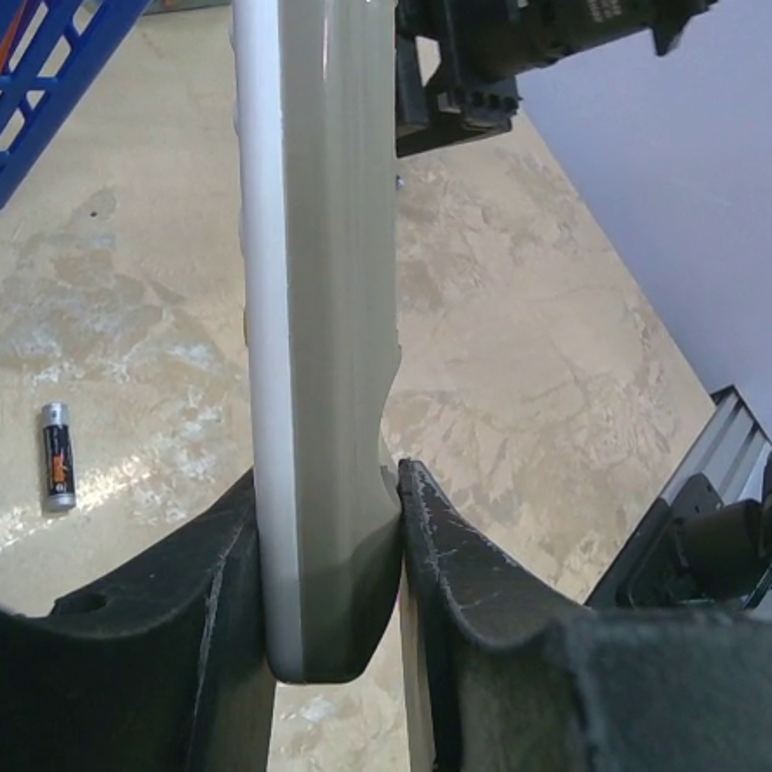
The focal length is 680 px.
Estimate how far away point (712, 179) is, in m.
0.68
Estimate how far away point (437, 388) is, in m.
0.44
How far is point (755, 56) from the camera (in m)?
0.63
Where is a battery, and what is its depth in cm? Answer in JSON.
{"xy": [54, 414], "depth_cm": 26.8}
